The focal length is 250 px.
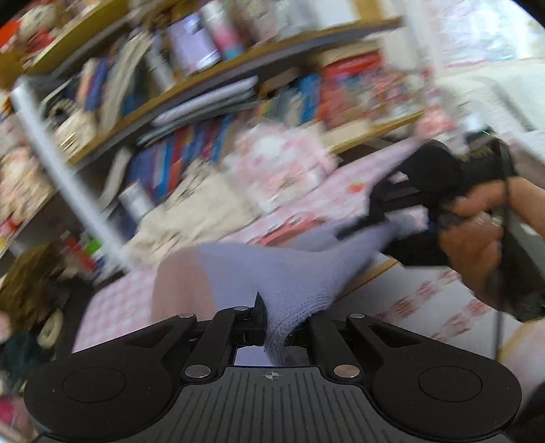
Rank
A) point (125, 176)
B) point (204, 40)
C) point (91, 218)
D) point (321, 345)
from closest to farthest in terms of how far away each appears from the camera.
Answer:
point (321, 345) < point (204, 40) < point (91, 218) < point (125, 176)

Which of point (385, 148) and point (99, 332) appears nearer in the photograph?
point (99, 332)

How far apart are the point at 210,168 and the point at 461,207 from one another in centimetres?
53.3

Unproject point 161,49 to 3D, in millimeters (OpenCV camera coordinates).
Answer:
(-254, -426, 425)

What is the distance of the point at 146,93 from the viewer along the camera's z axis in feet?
1.55

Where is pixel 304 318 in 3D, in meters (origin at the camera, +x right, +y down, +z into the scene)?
(0.013, 0.033, 0.098)

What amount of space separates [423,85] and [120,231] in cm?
92.3

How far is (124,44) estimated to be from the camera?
378 millimetres

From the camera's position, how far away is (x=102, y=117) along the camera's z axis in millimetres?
394

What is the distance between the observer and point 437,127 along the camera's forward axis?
1.594 ft

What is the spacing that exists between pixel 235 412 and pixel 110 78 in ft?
2.18

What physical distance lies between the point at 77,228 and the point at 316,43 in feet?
3.06

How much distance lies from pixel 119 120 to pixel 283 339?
0.56m

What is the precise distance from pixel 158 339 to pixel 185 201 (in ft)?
1.73

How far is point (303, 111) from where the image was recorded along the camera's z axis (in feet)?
1.93

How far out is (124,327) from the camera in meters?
0.43

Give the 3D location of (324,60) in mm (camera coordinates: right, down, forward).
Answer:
(128, -440, 519)

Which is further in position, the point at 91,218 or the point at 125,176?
the point at 125,176

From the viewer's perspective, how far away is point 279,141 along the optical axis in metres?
0.47

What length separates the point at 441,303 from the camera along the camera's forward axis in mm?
240

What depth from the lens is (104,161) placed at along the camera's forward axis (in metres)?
0.56

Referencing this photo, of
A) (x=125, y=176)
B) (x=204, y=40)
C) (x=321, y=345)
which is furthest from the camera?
(x=125, y=176)

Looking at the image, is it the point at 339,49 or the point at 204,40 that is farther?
the point at 339,49
